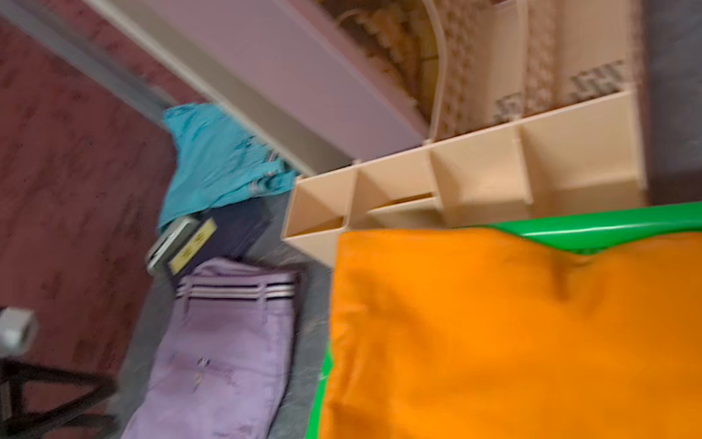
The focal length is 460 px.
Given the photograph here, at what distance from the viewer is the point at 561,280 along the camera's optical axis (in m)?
0.27

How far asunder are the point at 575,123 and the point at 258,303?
0.40 metres

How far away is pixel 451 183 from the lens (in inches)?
16.63

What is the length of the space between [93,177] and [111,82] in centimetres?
15.7

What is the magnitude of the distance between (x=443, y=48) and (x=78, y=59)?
26.26 inches

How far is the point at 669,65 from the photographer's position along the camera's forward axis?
38.8 centimetres

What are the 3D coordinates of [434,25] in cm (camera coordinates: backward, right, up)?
(-45.1, 8.3, 16.8)

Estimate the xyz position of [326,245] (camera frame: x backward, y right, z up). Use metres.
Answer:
(-0.468, -0.021, -0.027)

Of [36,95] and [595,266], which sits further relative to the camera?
[36,95]

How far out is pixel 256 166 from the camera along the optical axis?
681mm

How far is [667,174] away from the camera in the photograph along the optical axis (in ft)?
1.13

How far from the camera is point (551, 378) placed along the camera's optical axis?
26.4 cm

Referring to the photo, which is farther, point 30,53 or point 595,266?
point 30,53

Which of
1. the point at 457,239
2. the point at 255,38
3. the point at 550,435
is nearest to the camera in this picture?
the point at 550,435

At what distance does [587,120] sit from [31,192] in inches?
31.41

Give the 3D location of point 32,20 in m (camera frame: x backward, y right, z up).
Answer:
(-0.825, -0.471, 0.270)

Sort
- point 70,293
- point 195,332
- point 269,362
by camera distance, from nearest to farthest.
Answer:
point 269,362, point 195,332, point 70,293

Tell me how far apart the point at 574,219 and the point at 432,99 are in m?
0.21

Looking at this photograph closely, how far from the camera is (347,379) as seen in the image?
1.029ft

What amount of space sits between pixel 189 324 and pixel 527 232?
1.666 ft

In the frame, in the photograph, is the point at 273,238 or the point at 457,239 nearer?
the point at 457,239

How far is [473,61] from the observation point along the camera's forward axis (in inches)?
19.56

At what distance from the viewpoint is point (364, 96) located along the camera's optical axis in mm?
396
